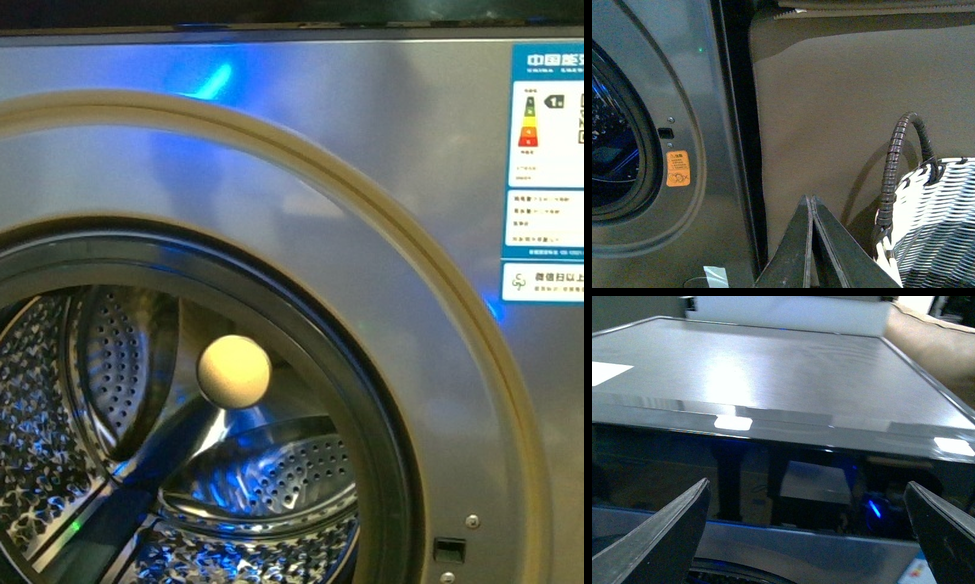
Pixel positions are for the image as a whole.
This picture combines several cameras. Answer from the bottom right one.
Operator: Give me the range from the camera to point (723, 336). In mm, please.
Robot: ~502 millimeters
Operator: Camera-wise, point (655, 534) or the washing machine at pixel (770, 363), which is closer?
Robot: point (655, 534)
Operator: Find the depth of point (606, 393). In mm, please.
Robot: ~240 millimeters
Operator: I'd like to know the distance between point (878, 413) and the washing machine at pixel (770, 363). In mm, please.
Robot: ~193 millimeters
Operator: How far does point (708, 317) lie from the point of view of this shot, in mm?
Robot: ~616 millimeters
